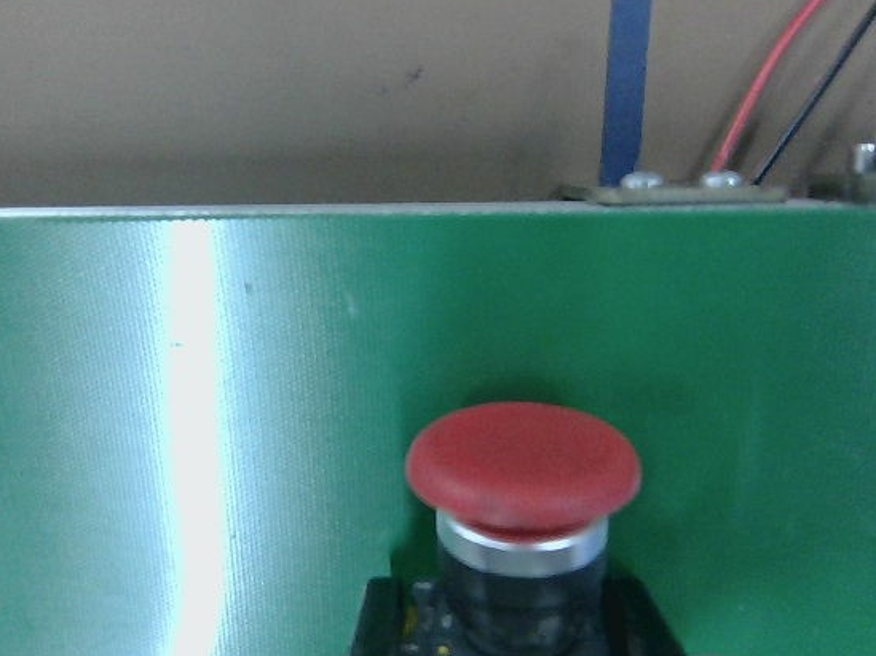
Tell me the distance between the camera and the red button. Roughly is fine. 12 cm.
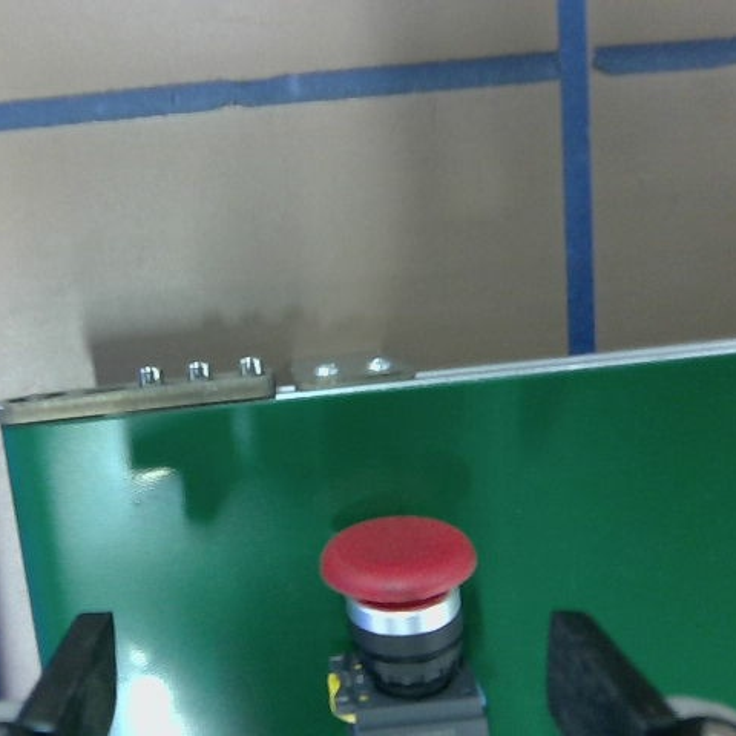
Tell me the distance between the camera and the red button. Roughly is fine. 20 cm.
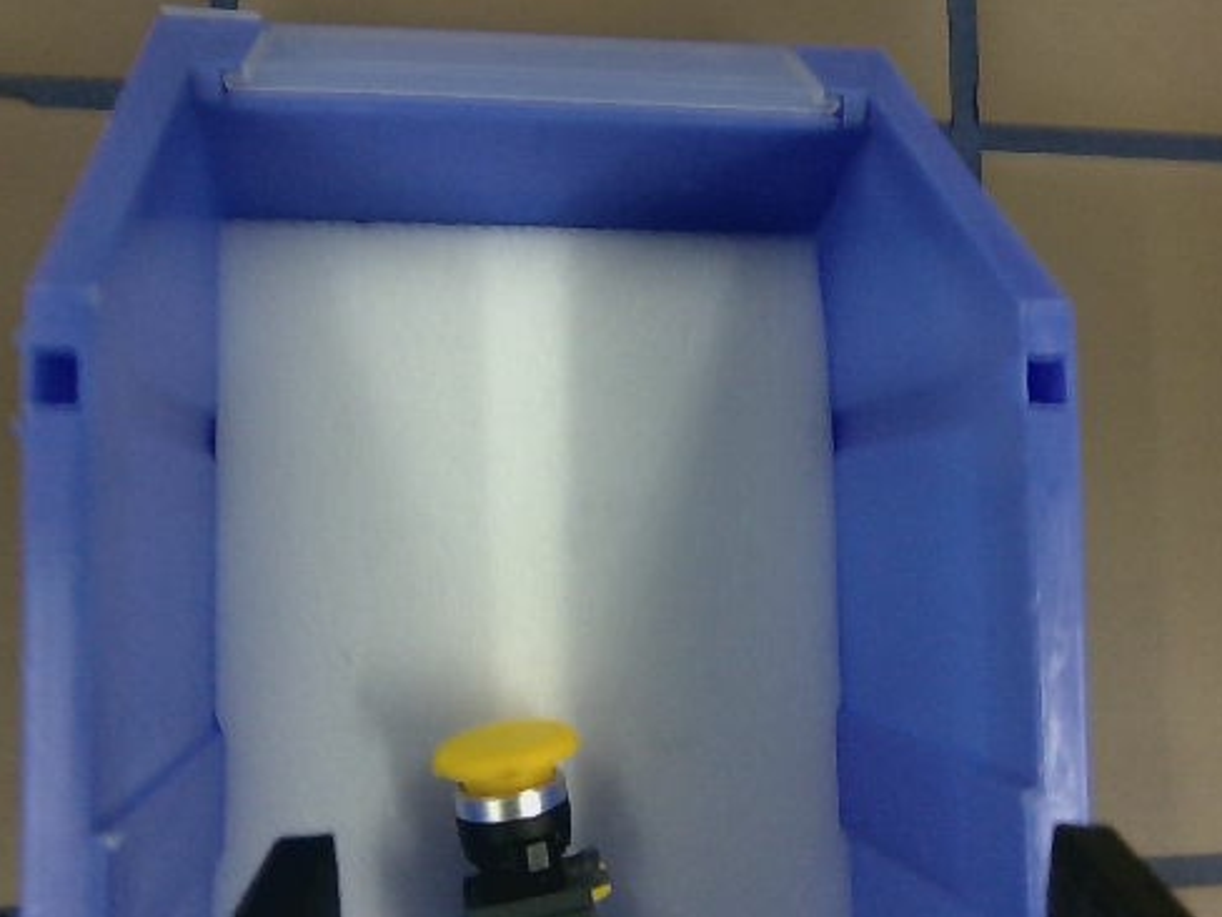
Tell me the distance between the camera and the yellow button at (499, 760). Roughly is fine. 28 cm.
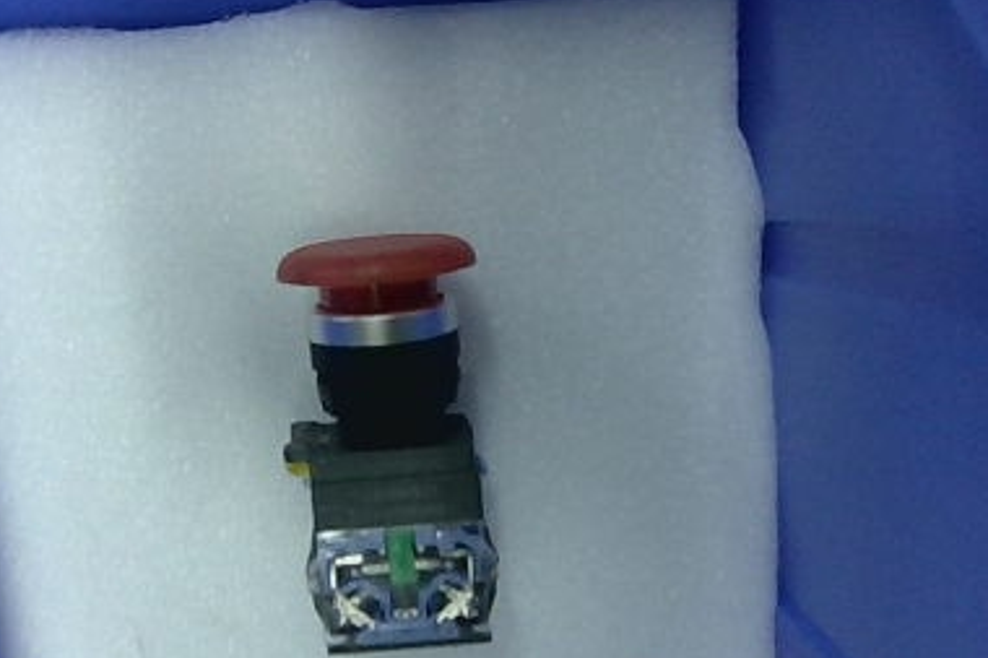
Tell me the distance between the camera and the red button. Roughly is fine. 22 cm.
